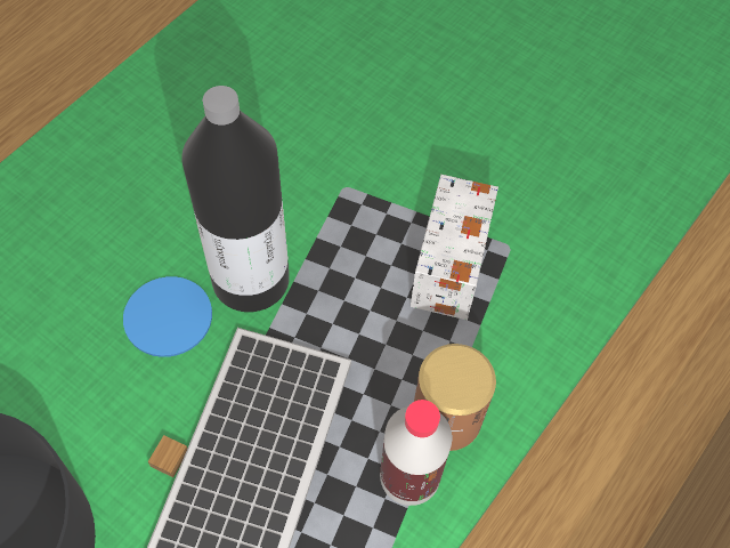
Let me know the depth of the coaster at (168, 316). (Unit: inches) Number only.
40.8
Distance of the box at (453, 247) from the lens in inches? Number only.
39.4
Work out how far the bottle at (237, 203) is from the can at (457, 388). (Unit: inches) Number only.
10.6
Would the point at (695, 224) be farther from the viewpoint than the point at (224, 126)? Return a boolean.
True
From the camera, how far is the bottle at (237, 203) in inches? Number only.
33.8
Seen from the camera, which is farther off, the point at (703, 518) or the point at (477, 499)?
point at (703, 518)
How far into the scene is the point at (3, 545), counting from the camera in inches? Number only.
35.9
